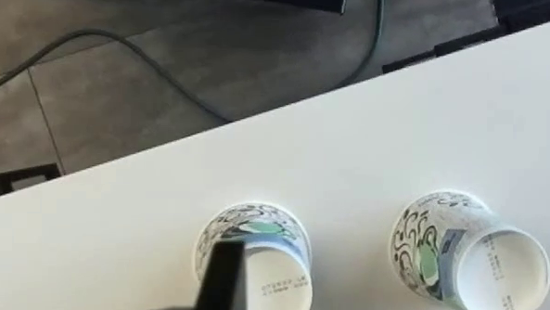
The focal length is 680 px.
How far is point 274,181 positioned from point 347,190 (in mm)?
56

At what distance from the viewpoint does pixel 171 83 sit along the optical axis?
135.6 cm

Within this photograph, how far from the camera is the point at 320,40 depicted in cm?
135.8

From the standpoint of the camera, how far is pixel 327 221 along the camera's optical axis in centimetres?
50.9

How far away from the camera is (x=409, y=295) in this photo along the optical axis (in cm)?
51.6

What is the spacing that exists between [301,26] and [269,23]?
6.4cm

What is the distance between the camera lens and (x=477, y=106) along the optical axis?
1.688 feet

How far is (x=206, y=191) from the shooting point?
1.647ft

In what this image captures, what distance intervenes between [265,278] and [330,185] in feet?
0.43

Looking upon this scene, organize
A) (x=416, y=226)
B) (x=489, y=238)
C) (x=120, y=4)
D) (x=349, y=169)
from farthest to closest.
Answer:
(x=120, y=4) > (x=349, y=169) > (x=416, y=226) > (x=489, y=238)

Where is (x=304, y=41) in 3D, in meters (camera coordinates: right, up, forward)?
(0.059, 0.224, 1.357)

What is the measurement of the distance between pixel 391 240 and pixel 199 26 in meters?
0.93

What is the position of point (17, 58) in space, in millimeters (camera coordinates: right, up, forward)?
(-497, 186, 1347)

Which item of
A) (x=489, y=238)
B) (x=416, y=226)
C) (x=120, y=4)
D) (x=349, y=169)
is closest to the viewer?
(x=489, y=238)

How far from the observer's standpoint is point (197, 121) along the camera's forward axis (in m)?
1.36

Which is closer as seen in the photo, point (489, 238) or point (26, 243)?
point (489, 238)

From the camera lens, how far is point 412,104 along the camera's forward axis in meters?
0.51

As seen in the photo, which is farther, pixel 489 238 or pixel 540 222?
pixel 540 222

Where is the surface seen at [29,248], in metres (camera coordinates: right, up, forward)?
(-0.177, -0.068, 0.494)

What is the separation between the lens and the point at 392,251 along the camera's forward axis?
0.51 m

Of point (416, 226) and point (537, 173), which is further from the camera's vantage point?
point (537, 173)

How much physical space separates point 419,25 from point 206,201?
0.97m

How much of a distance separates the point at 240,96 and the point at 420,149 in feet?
2.86
